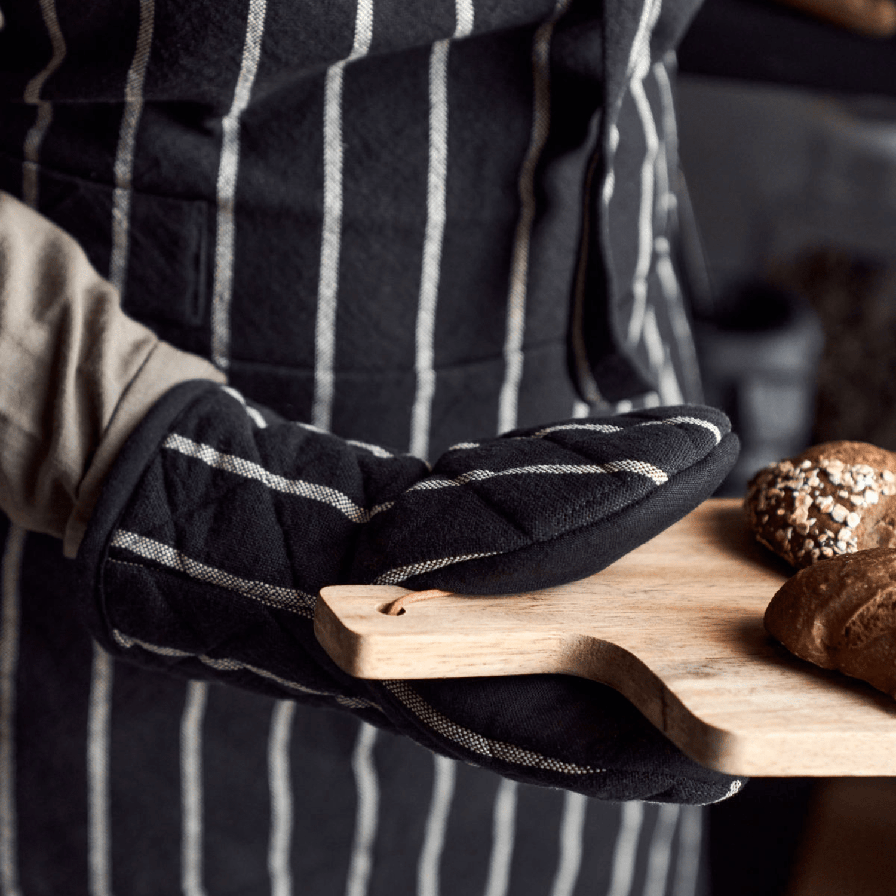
Can u tell how long the oven mitt at (392,519) is
No need to be exact. Write numbers in words. twenty-nine centimetres
Depth estimate for the oven mitt at (392,519), please. No need to be exact. Write numbers in words. fifty-five centimetres
